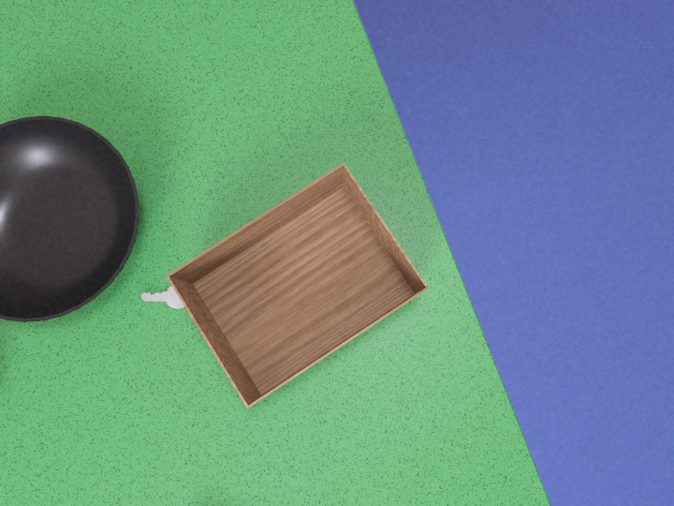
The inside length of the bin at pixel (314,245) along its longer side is 0.16 m.
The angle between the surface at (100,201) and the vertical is 84°.
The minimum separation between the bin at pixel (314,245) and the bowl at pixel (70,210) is 0.04 m.
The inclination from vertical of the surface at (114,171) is 41°.
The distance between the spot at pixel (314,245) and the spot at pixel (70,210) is 0.22 m.
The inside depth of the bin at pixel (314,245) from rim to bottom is 0.07 m.
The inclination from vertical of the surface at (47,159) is 52°.
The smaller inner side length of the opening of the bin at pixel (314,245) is 0.12 m.
